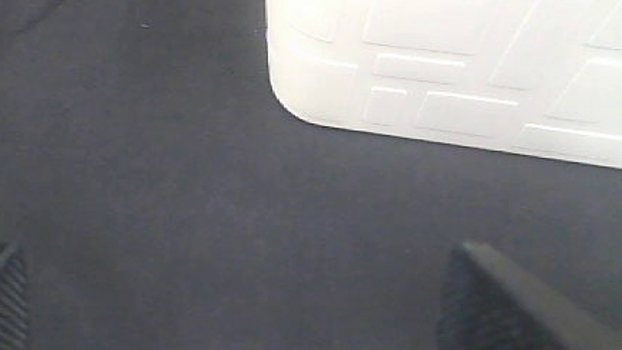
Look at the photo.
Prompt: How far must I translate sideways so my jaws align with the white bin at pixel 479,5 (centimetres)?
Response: 9 centimetres to the right.

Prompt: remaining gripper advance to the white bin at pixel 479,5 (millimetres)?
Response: Close to 158 millimetres.

